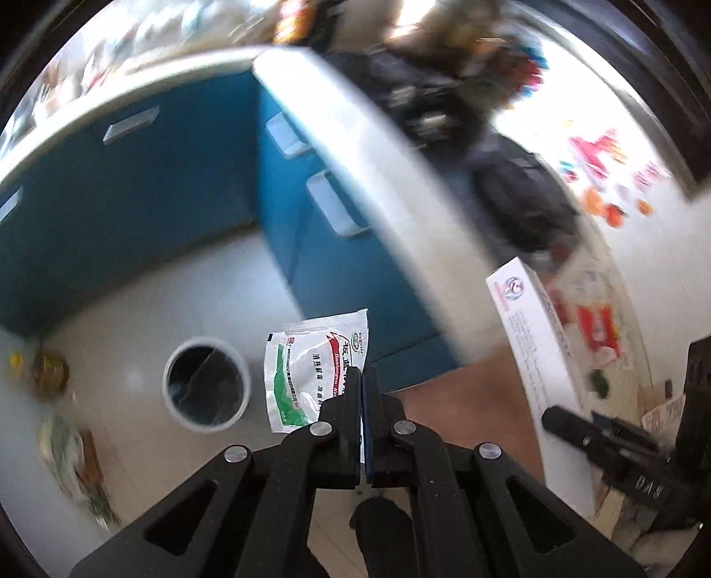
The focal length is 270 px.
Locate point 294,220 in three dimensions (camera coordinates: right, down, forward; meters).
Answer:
(-0.154, -0.210, 0.690)

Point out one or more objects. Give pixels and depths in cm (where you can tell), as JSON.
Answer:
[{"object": "yellow-capped bottle", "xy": [47, 369]}, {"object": "round waste bin", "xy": [205, 385], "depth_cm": 74.5}, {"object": "white sachet", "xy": [311, 369]}]

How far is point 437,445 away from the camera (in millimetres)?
70

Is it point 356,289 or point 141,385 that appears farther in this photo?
point 141,385

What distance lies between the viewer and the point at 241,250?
1085mm

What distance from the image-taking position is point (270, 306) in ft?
3.433

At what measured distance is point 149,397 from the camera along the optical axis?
761 mm

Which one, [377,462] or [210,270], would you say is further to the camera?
[210,270]

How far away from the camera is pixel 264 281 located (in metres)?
1.073

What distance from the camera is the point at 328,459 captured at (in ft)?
0.238

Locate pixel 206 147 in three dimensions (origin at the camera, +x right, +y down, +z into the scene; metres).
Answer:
(-0.400, -0.417, 0.580)

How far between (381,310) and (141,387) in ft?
3.115

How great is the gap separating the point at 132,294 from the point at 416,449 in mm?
1233

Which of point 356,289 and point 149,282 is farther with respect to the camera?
point 149,282

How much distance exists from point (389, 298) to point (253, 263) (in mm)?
796

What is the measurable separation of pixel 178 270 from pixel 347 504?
3.834 ft

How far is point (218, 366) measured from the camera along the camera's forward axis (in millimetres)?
783

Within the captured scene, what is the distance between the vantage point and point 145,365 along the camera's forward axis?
2.617 ft
